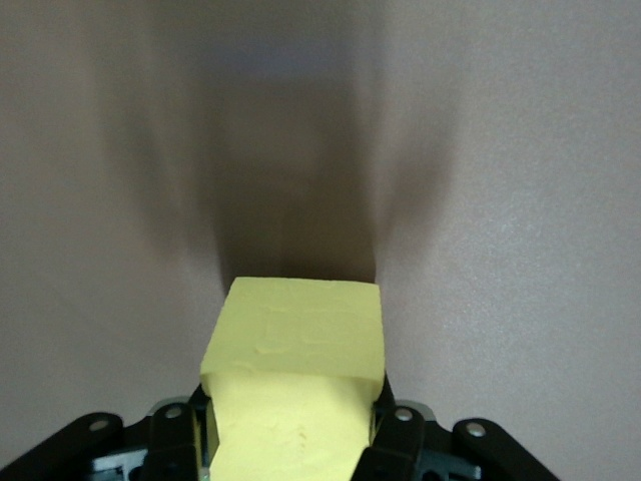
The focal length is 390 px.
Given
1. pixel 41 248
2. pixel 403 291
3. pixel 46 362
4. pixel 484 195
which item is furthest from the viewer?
pixel 46 362

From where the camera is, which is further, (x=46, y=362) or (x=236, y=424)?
(x=46, y=362)

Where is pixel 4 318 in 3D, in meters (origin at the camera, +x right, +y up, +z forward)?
(-0.195, -0.045, 0.235)

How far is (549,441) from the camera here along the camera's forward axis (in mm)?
191

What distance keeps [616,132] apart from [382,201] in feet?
0.28

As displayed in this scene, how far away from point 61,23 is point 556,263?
0.22 m

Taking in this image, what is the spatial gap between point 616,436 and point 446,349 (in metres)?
0.09

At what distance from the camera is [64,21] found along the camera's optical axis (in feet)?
0.51

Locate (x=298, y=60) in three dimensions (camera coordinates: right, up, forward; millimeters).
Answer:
(-9, 69, 144)

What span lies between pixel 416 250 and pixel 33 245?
0.654 ft

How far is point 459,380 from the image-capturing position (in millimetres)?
186

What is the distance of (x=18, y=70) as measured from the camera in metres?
0.17

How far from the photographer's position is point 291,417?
12.9 cm

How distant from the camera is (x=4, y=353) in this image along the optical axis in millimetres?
248

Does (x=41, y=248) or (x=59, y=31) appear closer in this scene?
(x=59, y=31)

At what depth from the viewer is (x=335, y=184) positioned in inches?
6.31

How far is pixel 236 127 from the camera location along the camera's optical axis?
15.9 centimetres

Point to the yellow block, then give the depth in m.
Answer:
(296, 387), 0.124 m
